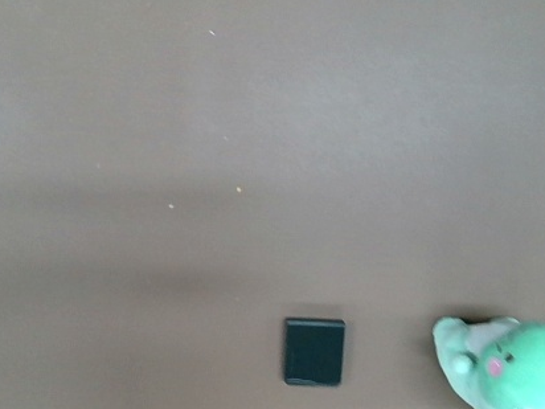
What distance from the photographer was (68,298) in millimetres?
623

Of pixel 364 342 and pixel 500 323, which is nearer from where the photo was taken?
pixel 500 323

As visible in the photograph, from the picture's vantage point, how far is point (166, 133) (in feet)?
1.972

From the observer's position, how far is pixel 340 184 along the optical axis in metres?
0.607

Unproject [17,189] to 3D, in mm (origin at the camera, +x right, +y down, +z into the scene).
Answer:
(-309, -18, 609)

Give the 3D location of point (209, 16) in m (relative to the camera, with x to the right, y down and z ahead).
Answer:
(-0.071, -0.210, 0.587)

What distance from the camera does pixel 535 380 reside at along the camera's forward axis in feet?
1.493

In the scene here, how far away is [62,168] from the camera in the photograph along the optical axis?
60.6 cm

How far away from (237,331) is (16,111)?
374 mm

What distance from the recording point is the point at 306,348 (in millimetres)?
619

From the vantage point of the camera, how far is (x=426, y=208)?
61.0 cm

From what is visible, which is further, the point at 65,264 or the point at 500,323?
the point at 65,264

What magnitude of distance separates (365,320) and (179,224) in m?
0.257

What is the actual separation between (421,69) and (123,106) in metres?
0.342

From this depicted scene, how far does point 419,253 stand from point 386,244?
0.135ft

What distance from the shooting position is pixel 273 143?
1.976ft

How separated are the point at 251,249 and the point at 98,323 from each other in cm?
21.7

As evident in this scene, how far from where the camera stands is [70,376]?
2.083 feet

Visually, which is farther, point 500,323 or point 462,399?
point 462,399

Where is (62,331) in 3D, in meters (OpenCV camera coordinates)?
(-0.266, 0.161, 0.628)

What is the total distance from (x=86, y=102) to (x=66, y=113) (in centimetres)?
2.7
